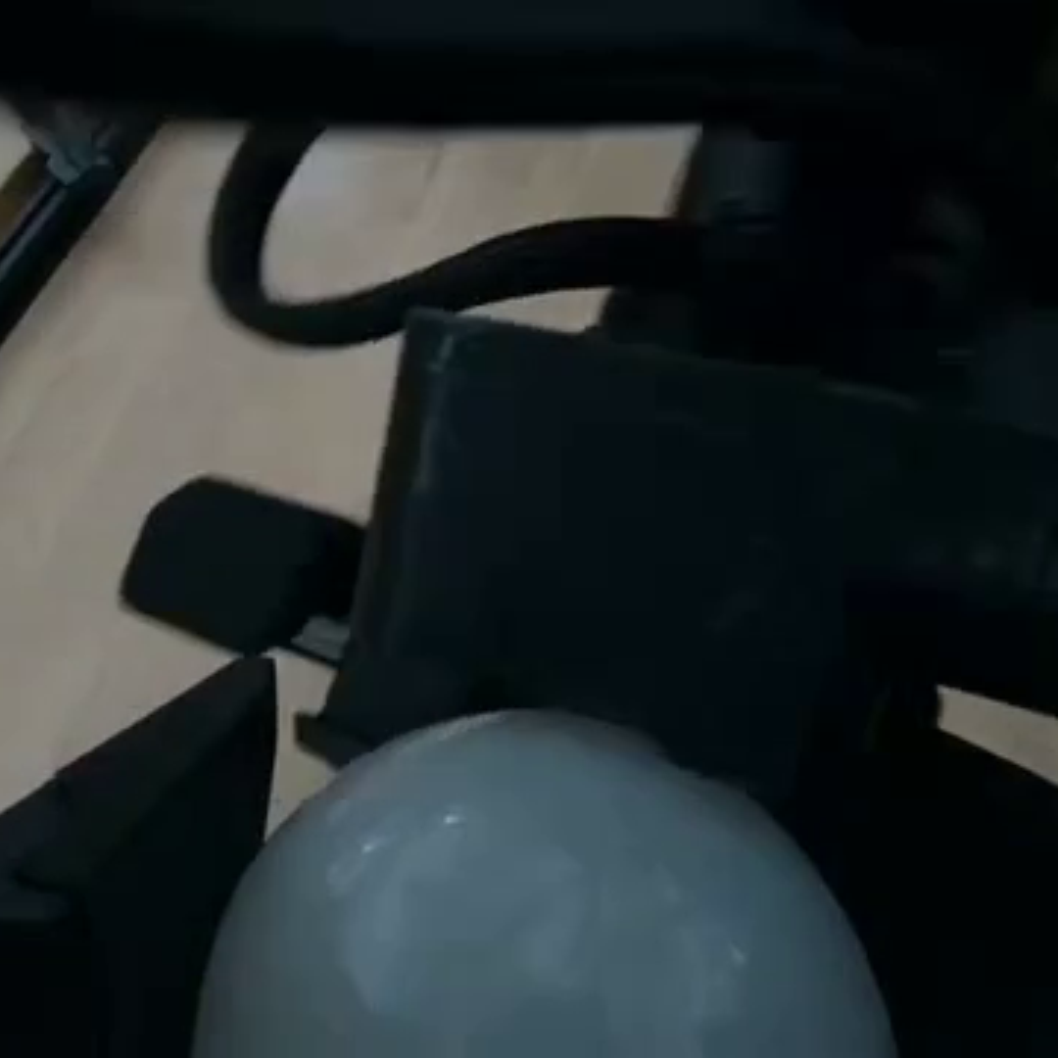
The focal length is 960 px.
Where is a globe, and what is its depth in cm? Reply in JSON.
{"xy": [539, 912], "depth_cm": 6.6}
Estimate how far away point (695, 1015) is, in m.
0.064
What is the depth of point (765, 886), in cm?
6.9
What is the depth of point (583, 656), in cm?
8.1
